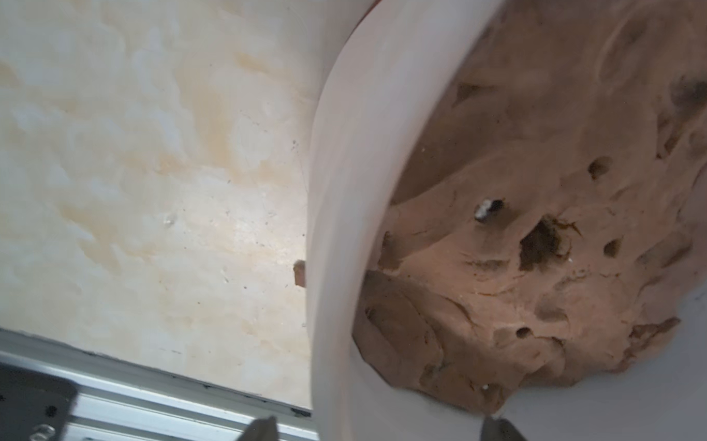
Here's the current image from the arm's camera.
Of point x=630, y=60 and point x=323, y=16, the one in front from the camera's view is point x=630, y=60.
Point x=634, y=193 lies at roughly 4.6 inches from the camera.
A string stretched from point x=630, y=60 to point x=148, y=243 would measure 10.0 inches.
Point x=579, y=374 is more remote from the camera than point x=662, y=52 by 2.7 inches.
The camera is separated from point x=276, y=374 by 11.2 inches.
